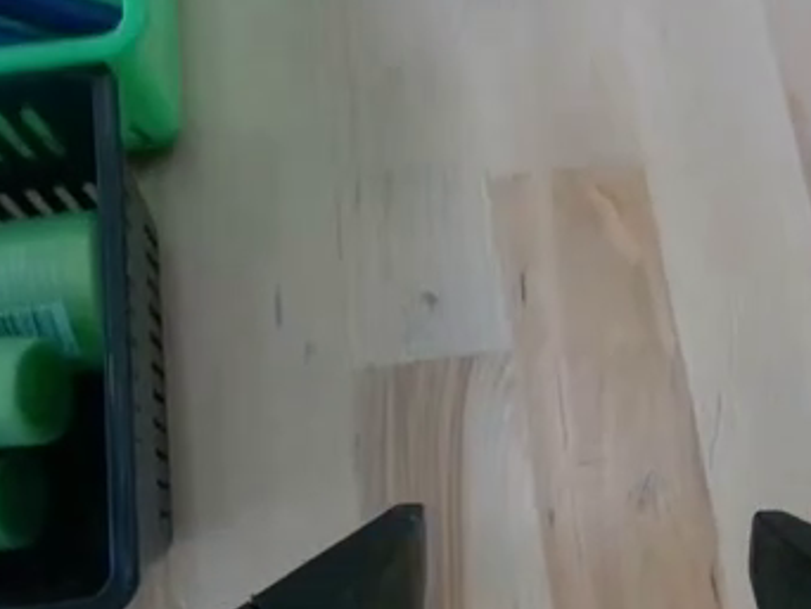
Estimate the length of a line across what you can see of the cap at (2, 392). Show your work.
Physical size ≈ 2.1 cm
Edges: (2, 340), (2, 446)
Apparent size = 446 − 340 = 106 px
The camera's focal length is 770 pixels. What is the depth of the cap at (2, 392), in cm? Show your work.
Depth = focal length × physical size / apparent size = 770 × 2.1 / 106 = 15.3 cm
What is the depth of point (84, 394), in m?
0.18
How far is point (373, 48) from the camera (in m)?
0.21
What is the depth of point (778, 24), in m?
0.22
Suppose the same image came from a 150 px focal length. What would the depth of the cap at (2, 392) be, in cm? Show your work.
Depth = focal length × physical size / apparent size = 150 × 2.1 / 106 = 3.0 cm
